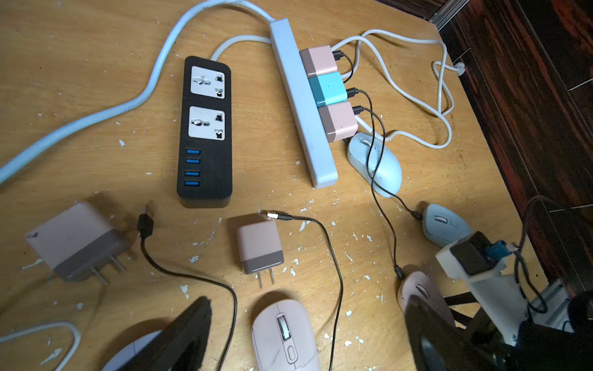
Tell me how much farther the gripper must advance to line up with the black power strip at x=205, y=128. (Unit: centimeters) 15.4 centimeters
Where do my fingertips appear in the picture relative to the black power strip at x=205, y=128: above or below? below
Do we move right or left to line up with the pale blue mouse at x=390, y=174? right
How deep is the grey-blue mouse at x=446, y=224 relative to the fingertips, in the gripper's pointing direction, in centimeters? 21.0 centimeters
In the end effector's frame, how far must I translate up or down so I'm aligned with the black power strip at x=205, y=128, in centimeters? up: 4.2 centimeters
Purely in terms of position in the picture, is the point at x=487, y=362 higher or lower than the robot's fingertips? lower
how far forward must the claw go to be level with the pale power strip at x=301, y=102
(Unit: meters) 0.215 meters
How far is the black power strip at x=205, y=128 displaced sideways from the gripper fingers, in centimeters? left: 10.1 centimeters
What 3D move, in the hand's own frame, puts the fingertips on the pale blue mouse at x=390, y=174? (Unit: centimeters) right: 12.8 centimeters / down: 3.4 centimeters / forward: 22.1 centimeters
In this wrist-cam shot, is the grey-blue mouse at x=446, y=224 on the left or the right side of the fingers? right
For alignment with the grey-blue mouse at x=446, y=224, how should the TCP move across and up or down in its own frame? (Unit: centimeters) right: 22.8 centimeters / down: 11.2 centimeters
